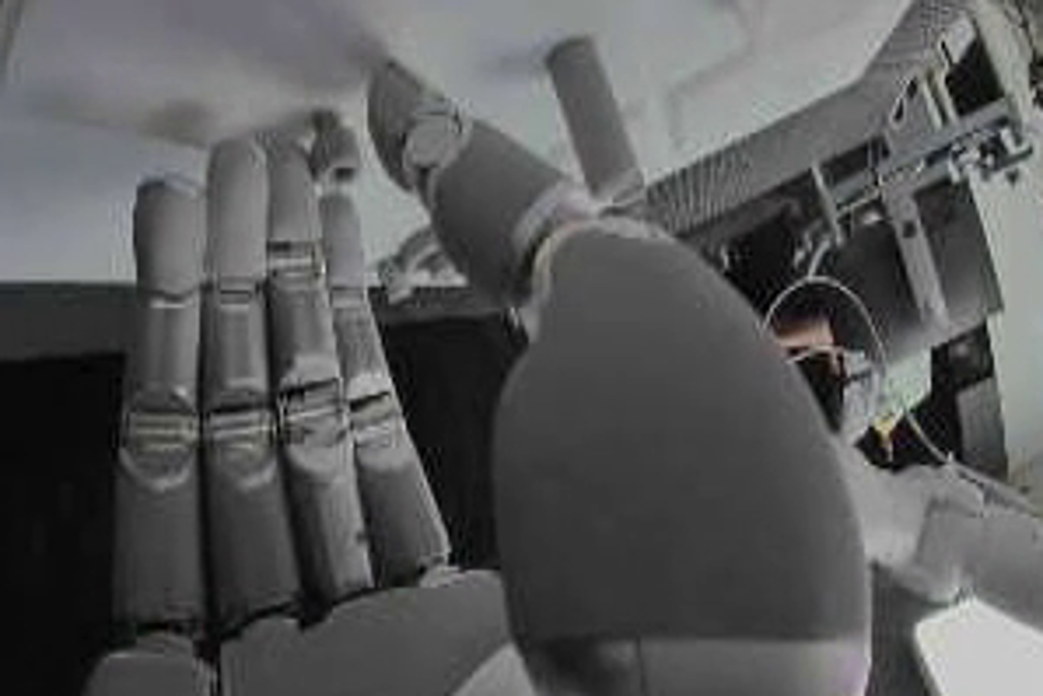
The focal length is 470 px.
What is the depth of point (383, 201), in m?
0.209
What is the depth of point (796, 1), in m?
0.152
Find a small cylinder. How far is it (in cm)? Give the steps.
Pixel: (582, 113)
Edges: (567, 40), (620, 199)
Size in pixels = √((620 - 567)² + (199 - 40)²) = 168 px
Actual size ≈ 4.1 cm
Depth = focal length × actual size / size in pixels = 470 × 4.1 / 168 = 11.5 cm
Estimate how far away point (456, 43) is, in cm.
11.7
